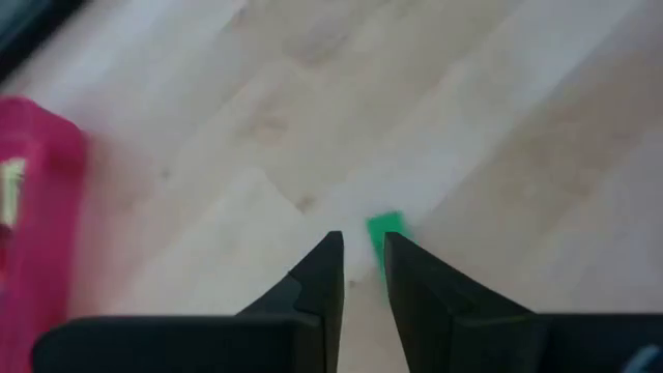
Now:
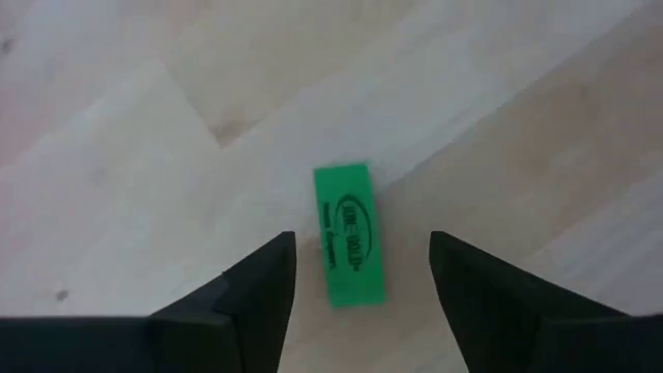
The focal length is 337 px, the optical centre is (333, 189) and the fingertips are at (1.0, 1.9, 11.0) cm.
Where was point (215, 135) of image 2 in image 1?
[297, 207]
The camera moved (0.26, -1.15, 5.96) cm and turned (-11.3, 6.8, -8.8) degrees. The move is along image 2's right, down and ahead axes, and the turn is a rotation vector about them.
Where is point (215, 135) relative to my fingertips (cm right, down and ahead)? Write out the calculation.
Same point in image 1: (297, 207)
Lens distortion: small
With the camera's turn undone = (297, 207) rotated by (11.3, -6.8, 8.8) degrees = (258, 131)
Parallax in x = 258 - 215 = 43 px
Pixels from centre = 258 - 333 = -75 px
Depth = (focal length * move right - pixels from centre * move ahead) / parallax = (337 * 0.26 - (-75) * 5.96) / 43 = (87.62 - (-447)) / 43 = 534.62 / 43 = 12.4 cm
Right of the camera = (x - centre x) * depth / focal length = (215 - 333) * 12.4 / 337 = -4.3 cm
Down from the camera = (y - centre y) * depth / focal length = (135 - 189) * 12.4 / 337 = -2.0 cm
Offset = (right, down, depth) - fingertips = (-4.3, -2.0, 12.4) - (1.0, 1.9, 11.0) = (-5.3, -3.9, 1.4) cm
Between the fingers? no
